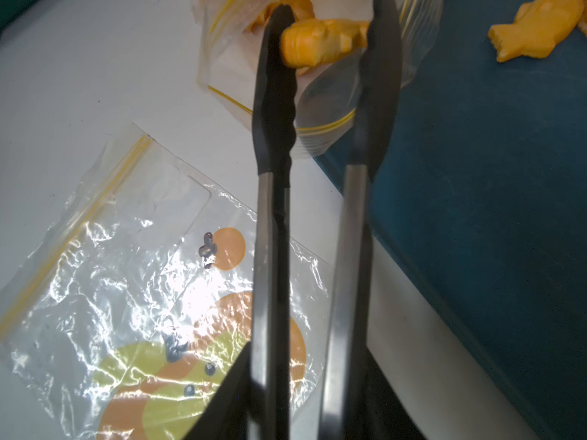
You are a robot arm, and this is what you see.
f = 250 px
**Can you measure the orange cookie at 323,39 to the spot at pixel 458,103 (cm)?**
13.3 centimetres

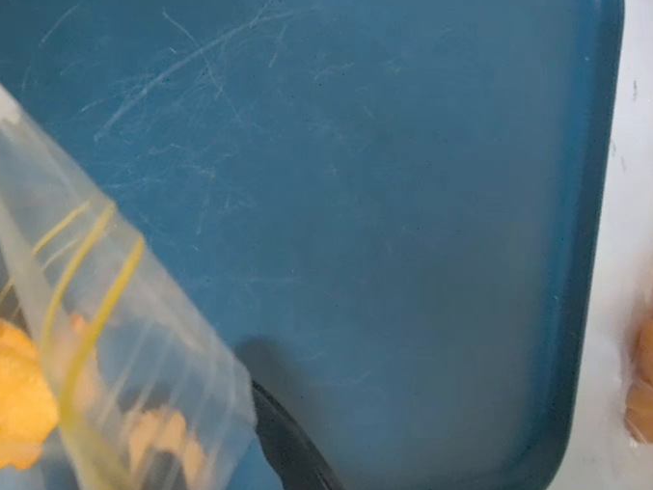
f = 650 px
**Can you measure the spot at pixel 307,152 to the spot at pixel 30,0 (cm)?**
11.7 centimetres

